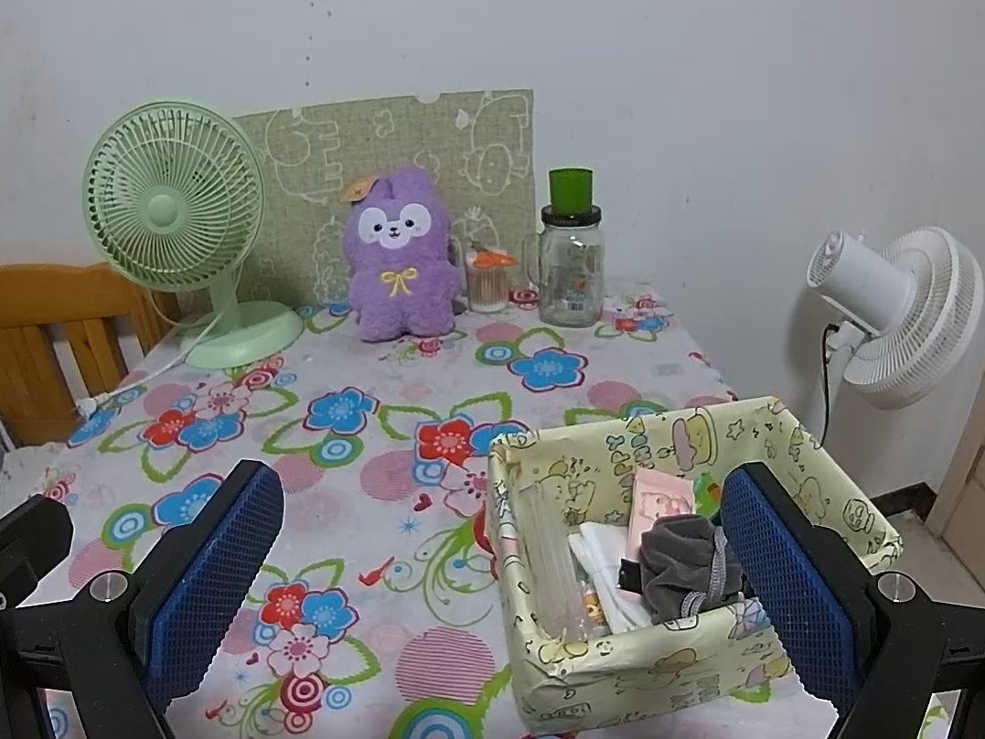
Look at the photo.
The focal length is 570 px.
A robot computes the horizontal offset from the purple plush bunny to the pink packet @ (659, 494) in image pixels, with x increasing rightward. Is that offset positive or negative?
positive
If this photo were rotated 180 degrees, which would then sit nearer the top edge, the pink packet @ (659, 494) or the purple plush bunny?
the pink packet
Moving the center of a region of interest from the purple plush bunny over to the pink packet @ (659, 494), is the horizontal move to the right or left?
right
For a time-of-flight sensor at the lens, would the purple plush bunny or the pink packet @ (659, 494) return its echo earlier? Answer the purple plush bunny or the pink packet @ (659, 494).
the pink packet
